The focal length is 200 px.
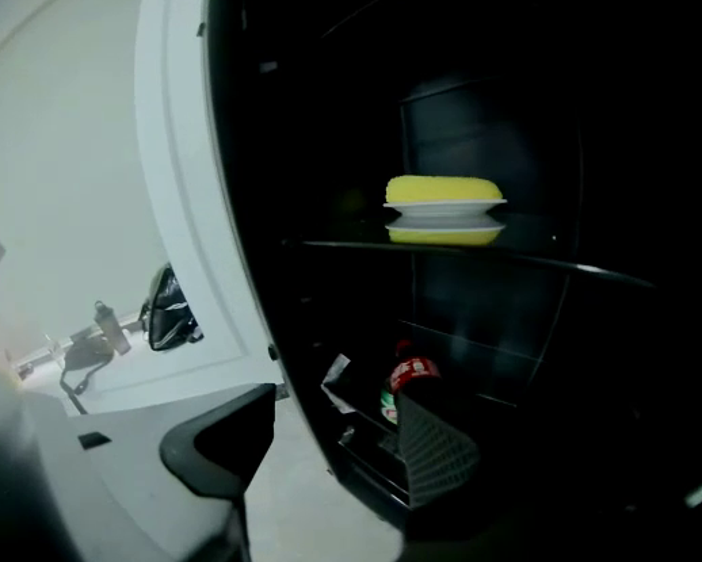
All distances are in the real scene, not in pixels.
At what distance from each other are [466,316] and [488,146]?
271mm

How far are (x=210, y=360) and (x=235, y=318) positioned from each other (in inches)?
8.39

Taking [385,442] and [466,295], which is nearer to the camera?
[466,295]

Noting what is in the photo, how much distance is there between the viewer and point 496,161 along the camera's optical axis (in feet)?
0.76

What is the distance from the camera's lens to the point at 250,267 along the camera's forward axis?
0.641ft

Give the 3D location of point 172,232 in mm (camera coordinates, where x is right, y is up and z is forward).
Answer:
(-503, 145, 460)

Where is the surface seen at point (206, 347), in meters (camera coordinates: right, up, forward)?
(-0.502, -0.230, 0.599)

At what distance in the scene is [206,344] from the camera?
0.60m

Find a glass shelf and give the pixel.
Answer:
(361, 233)

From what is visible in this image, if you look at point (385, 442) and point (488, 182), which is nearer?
point (488, 182)

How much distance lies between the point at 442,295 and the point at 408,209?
18.2 centimetres

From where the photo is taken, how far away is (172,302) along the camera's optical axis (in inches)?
21.32

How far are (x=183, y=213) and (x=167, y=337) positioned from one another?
0.43 m

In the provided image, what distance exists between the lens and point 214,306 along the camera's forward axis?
1.863ft

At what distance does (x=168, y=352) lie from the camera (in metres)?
0.56

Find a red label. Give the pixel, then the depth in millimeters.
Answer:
(409, 375), 206 millimeters

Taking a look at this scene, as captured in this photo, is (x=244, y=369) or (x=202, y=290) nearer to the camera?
(x=202, y=290)

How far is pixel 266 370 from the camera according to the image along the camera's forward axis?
702 mm

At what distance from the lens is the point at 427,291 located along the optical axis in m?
0.39
